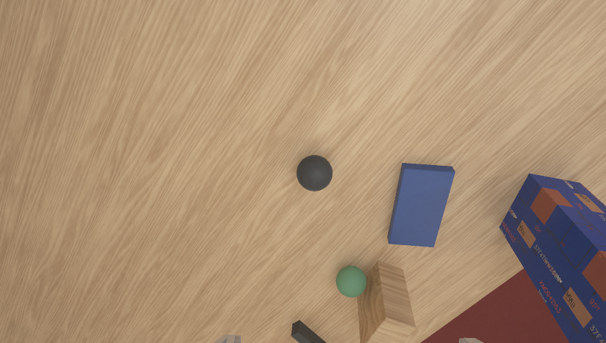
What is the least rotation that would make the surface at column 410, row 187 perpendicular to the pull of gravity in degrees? 0
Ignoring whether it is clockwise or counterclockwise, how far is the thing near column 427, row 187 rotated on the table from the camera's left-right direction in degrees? 88
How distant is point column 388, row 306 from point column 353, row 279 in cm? 5.6
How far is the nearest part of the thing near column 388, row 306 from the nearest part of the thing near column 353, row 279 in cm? 0.4
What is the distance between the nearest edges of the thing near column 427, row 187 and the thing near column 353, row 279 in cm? 5.4
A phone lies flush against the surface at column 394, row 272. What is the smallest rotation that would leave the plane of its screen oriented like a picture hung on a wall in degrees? 0
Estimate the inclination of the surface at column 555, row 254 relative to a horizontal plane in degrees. 90
